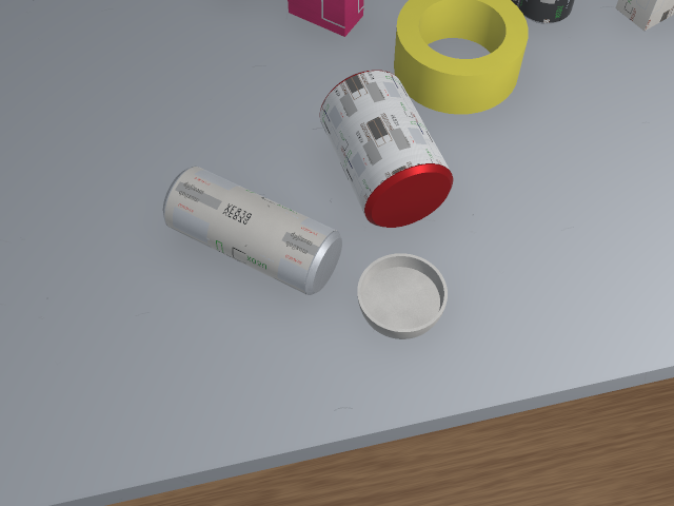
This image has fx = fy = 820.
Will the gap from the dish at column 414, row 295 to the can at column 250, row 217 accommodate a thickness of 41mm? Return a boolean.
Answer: false
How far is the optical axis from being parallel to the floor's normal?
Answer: 32 deg
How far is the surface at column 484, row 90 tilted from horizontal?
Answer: 90 deg
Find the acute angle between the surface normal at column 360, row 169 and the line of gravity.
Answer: 59 deg
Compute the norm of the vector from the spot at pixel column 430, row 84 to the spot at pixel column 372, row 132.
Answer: 111mm
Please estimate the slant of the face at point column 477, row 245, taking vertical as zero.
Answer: 90 deg
